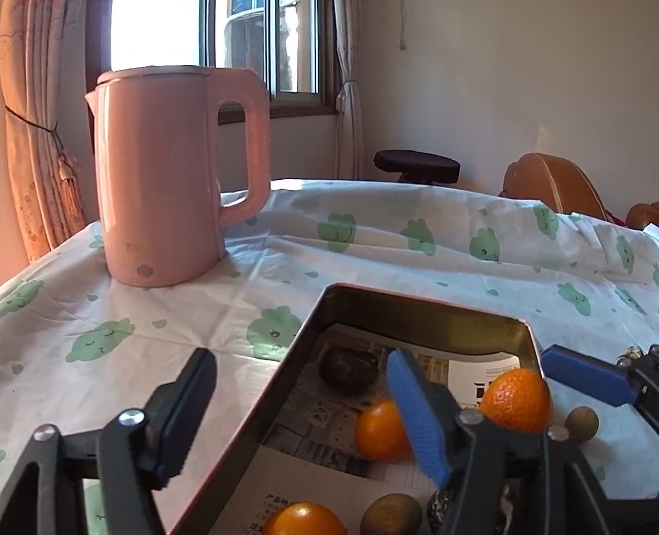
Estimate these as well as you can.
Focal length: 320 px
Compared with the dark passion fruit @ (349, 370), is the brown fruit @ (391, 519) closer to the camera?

Yes

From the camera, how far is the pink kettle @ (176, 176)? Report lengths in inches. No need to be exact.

10 in

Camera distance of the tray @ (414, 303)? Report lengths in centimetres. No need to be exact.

21 cm

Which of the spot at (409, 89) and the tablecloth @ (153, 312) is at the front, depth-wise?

The tablecloth @ (153, 312)

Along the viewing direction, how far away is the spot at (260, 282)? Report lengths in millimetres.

301 mm

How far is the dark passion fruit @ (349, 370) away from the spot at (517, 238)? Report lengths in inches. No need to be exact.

13 in

